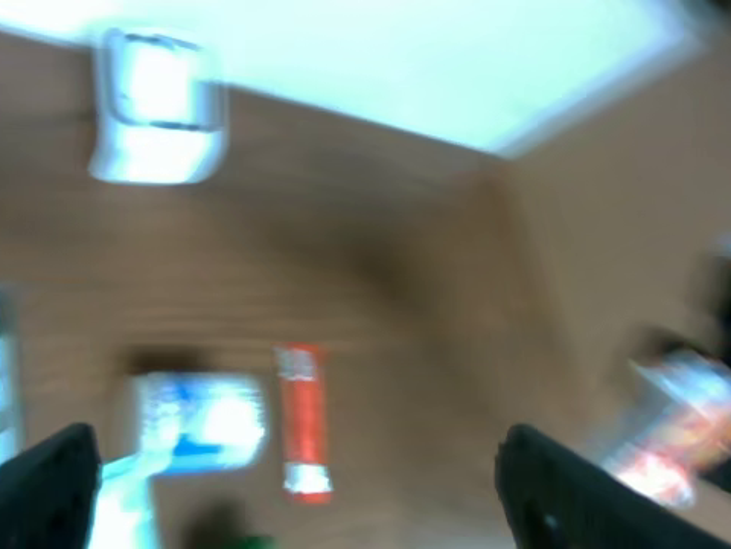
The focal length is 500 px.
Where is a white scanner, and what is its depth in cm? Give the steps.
Pixel: (160, 104)
Edge pixels: (158, 184), (162, 33)
Apparent size = √((162 − 158)² + (184 − 33)²) = 151 px
Real size ≈ 13.8 cm
Distance = focal length × real size ÷ apparent size = 500 × 13.8 ÷ 151 = 45.7 cm
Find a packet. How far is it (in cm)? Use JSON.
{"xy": [687, 430], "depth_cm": 21.2}
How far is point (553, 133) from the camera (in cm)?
95.8
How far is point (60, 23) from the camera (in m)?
0.471
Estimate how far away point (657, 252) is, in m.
0.836
